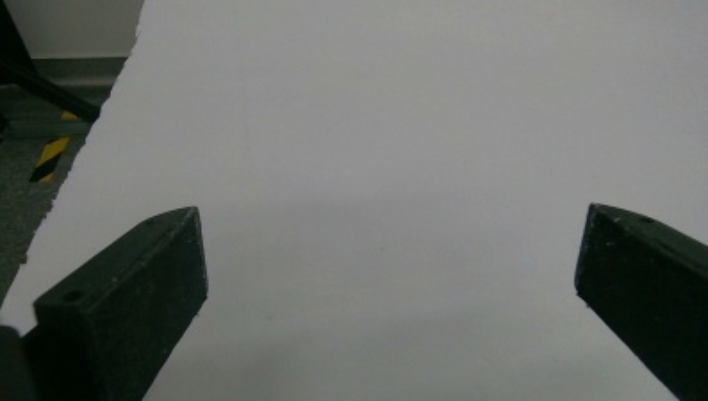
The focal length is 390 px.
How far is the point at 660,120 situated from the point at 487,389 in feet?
0.726

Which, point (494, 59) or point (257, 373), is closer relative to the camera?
point (257, 373)

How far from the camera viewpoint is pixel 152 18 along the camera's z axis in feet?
0.961

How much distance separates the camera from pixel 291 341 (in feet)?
0.418

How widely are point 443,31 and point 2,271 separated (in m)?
0.920

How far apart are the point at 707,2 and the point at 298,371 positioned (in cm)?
57.5

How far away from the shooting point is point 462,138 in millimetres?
214

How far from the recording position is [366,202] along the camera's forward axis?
17.4 cm

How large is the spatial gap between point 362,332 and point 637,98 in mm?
253

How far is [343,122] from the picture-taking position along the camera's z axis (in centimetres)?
21.5

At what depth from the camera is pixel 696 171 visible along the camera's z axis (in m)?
0.209

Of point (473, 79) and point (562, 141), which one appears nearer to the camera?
point (562, 141)

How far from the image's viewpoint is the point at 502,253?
16.0cm

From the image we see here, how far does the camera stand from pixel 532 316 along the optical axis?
0.141 m

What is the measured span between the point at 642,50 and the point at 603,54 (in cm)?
4.2

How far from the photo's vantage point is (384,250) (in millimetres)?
157

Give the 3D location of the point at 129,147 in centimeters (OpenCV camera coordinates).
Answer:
(-10.9, -2.6, 18.6)

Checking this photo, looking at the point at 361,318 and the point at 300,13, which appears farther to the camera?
the point at 300,13

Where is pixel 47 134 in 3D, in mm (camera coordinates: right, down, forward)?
(-830, -179, 1029)

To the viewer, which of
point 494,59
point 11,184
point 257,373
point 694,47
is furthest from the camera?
point 11,184

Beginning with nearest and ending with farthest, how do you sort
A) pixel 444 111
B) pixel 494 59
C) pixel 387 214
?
pixel 387 214, pixel 444 111, pixel 494 59

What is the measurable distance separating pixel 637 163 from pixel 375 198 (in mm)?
150

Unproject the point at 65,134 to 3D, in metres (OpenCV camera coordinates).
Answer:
(-0.786, -0.180, 1.035)
